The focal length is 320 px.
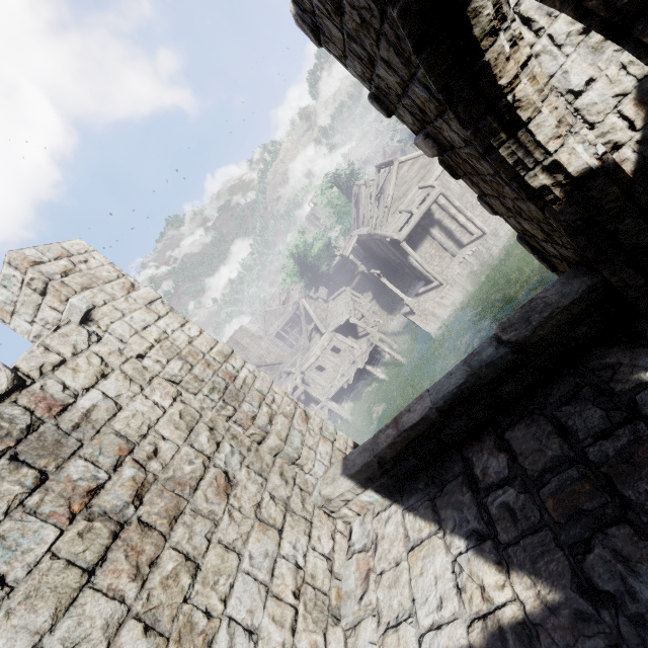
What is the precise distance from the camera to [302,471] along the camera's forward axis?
5648 millimetres

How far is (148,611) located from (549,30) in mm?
7514

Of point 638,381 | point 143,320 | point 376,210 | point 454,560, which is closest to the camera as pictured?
point 638,381

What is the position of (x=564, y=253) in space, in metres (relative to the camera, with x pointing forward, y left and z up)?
(3.96, -2.94, 0.86)

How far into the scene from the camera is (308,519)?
514 cm

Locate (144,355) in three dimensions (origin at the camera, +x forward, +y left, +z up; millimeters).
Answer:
(5031, 2791, -495)

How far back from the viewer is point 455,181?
2492 cm

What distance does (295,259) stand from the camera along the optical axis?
1844 inches

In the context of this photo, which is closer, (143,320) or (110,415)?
(110,415)

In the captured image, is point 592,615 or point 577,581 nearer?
point 592,615

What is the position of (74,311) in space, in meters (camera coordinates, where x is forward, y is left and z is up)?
(4.75, 3.66, 0.19)

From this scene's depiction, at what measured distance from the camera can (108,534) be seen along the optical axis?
3.40 meters

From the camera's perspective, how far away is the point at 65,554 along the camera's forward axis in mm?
3084

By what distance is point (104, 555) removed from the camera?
128 inches

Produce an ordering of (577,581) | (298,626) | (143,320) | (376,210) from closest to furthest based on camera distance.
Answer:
(577,581), (298,626), (143,320), (376,210)

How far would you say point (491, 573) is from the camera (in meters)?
3.21

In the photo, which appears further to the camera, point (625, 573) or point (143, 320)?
point (143, 320)

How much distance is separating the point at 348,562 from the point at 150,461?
3280 millimetres

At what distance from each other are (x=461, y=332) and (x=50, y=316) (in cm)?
2060

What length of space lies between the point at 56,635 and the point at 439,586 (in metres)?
3.63

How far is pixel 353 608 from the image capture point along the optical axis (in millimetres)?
4332

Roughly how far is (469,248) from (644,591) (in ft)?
82.5

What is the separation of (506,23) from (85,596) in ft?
18.8
